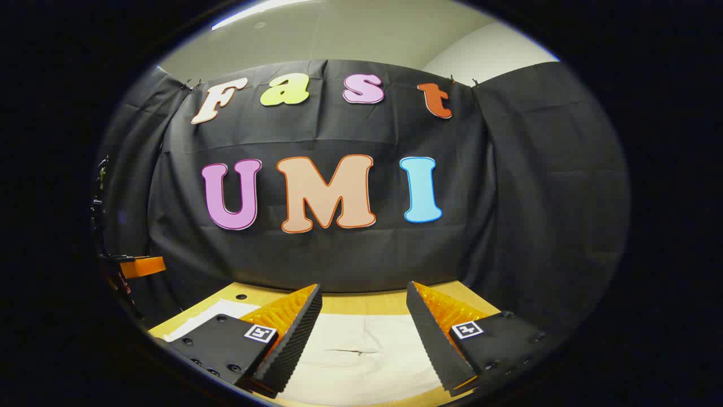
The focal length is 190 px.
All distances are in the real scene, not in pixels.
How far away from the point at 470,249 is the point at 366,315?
1.736ft

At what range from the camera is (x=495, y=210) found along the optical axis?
2.202 ft

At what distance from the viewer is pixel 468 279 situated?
2.310ft

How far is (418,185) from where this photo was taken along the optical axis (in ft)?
2.049

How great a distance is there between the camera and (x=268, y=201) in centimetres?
56.8

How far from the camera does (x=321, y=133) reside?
585 millimetres

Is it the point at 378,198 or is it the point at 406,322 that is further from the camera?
the point at 378,198

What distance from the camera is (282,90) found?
57.5 centimetres

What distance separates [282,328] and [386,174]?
0.596 meters

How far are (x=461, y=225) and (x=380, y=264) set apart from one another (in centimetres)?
36.7

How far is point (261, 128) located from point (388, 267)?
776 mm

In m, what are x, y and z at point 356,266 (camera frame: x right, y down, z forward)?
(-0.020, 0.242, 0.630)

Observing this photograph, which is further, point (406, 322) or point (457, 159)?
point (457, 159)

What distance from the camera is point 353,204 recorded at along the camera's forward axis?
0.599m

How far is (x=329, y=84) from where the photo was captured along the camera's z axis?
59.7 centimetres

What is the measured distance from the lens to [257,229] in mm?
568

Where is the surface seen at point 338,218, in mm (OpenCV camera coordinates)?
(-79, 39, 600)

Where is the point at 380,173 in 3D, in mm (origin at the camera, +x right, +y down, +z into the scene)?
(65, -137, 614)

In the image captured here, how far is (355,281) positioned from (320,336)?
0.290m

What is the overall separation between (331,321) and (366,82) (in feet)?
3.494
